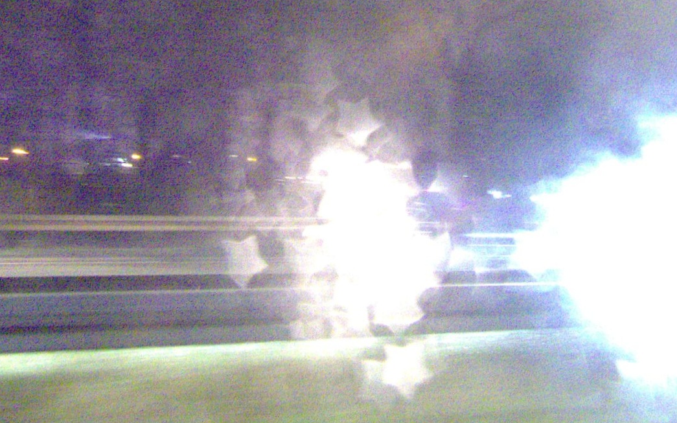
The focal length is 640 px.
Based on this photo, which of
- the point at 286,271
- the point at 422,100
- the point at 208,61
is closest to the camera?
the point at 286,271

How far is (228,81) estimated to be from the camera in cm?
2353

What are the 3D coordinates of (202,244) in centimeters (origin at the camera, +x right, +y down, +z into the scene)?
(-287, 67, 1340)

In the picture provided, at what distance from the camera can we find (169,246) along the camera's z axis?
1302cm

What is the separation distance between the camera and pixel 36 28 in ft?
65.1

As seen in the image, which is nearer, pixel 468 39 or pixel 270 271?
pixel 270 271

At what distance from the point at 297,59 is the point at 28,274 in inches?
418

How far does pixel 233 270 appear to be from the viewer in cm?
1028

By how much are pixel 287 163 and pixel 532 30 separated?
14.2 metres

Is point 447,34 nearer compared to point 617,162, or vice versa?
point 447,34

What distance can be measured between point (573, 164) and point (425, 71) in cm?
3363

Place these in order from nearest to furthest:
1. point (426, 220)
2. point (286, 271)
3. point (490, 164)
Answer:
point (286, 271) → point (426, 220) → point (490, 164)

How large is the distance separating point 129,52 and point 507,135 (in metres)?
24.0

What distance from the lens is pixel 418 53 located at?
16.7 m

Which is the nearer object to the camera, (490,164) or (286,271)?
(286,271)

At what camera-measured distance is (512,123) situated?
36087 millimetres

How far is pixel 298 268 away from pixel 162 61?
10.4 m

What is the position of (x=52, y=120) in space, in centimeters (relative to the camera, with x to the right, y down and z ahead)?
(-994, -302, 2156)

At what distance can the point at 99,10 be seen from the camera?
16477 mm

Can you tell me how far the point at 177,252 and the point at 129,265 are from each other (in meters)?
2.09

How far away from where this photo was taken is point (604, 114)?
5435 cm

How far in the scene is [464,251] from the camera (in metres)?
11.3

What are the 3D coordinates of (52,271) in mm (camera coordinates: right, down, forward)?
(-4362, 876, 9574)
